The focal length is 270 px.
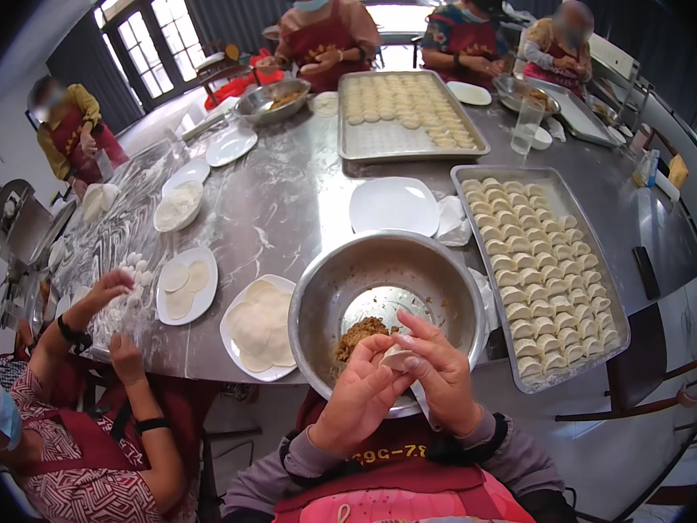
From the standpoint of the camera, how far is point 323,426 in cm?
23.9

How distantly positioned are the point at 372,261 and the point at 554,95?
120.1 centimetres

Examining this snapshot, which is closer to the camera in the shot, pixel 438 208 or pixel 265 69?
pixel 438 208

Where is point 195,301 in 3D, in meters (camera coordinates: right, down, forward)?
(-0.320, 0.080, 0.488)

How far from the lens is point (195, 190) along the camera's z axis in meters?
0.589

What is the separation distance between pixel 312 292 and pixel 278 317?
0.087 metres

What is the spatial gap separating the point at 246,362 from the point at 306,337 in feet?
0.429

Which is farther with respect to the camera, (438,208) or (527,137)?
(527,137)

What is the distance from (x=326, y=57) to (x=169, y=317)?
3.136 feet

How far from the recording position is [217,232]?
23.02 inches

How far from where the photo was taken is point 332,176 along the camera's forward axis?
2.074 feet

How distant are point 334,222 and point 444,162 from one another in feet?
1.080

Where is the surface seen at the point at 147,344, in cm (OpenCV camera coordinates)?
(-46.1, 18.5, 45.8)

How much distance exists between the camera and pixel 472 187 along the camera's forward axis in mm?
531

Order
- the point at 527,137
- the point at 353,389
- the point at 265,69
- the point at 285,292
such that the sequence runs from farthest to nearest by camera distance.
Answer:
the point at 265,69, the point at 527,137, the point at 285,292, the point at 353,389

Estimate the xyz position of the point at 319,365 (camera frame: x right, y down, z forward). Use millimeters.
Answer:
(-43, 151, 365)

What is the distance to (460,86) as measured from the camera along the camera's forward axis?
732 mm

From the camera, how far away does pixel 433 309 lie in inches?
17.25

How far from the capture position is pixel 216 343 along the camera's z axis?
0.450 meters

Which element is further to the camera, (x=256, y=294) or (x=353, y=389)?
(x=256, y=294)

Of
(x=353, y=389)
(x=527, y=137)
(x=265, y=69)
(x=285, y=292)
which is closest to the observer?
(x=353, y=389)

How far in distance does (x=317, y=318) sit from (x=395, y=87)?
822 millimetres

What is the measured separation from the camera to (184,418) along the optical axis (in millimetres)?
435
